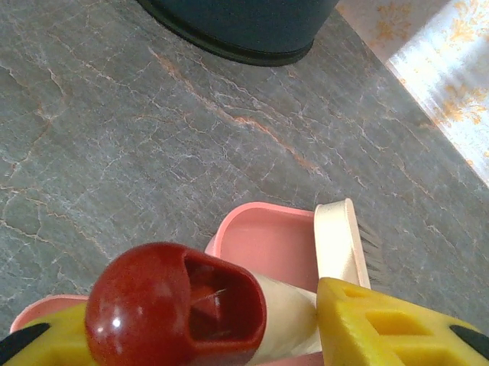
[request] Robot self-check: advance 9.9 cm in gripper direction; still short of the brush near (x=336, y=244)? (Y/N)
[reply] N
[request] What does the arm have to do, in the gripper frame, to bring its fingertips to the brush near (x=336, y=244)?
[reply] The gripper should go 5.0 cm right, 3.5 cm down and 6.8 cm forward.
